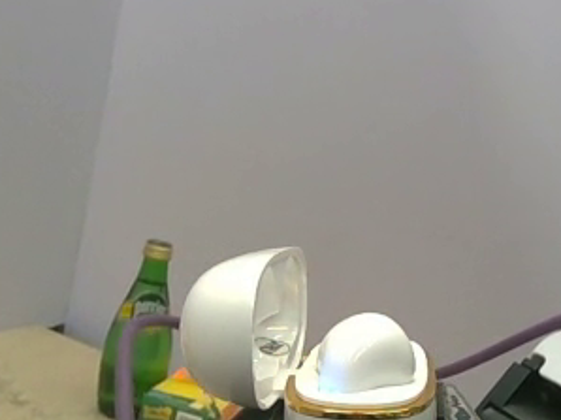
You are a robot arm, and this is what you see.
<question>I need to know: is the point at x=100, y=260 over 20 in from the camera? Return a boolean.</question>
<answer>true</answer>
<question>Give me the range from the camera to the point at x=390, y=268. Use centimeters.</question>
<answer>Close to 82.8 cm.</answer>
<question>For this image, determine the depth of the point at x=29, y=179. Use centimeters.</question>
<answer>Close to 94.3 cm.</answer>
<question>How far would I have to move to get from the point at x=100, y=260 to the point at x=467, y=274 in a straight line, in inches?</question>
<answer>It's about 19.9 in.</answer>
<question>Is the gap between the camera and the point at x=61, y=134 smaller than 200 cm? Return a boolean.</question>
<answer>true</answer>
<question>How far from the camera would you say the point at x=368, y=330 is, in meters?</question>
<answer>I'd say 0.107 m.</answer>
